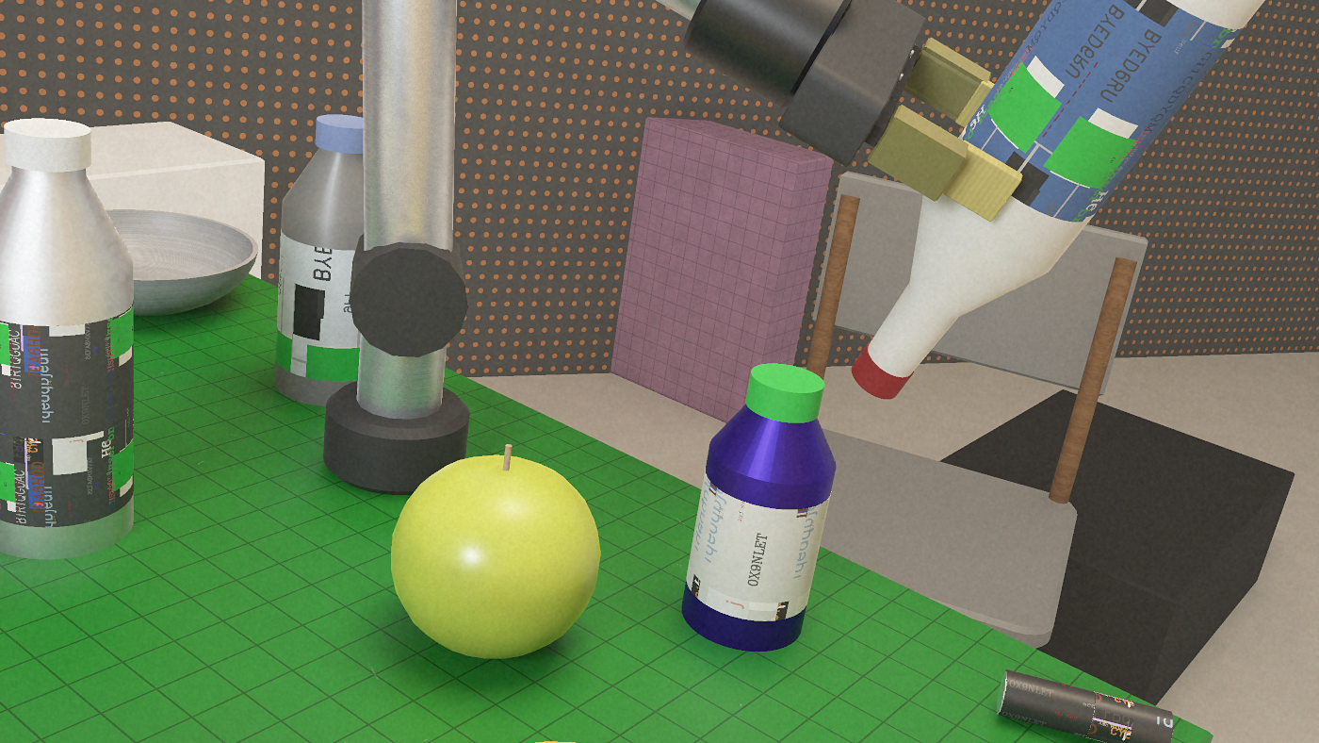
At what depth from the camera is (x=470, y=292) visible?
309.4 centimetres

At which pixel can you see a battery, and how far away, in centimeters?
(1082, 711), 52.2 centimeters

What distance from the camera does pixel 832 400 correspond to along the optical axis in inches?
133.04

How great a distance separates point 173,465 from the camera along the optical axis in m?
0.630

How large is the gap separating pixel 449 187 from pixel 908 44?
0.238 m

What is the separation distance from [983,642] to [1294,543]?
2.725 metres

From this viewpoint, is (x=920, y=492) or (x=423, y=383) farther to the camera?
(x=920, y=492)

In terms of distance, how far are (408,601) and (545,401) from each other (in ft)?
8.591

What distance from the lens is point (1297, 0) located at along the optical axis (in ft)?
12.324

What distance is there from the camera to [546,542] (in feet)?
1.609

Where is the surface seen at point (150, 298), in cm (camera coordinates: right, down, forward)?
(-28.9, -4.1, 75.7)

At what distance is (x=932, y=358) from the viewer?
12.267ft

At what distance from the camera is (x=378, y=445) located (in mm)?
620

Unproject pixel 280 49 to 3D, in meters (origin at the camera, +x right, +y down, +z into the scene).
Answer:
(-0.771, -0.654, 2.712)

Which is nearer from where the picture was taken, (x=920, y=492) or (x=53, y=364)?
(x=53, y=364)

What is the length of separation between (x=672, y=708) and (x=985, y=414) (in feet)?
10.001

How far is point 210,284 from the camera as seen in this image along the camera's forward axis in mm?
774

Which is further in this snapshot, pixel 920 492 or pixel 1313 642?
pixel 1313 642
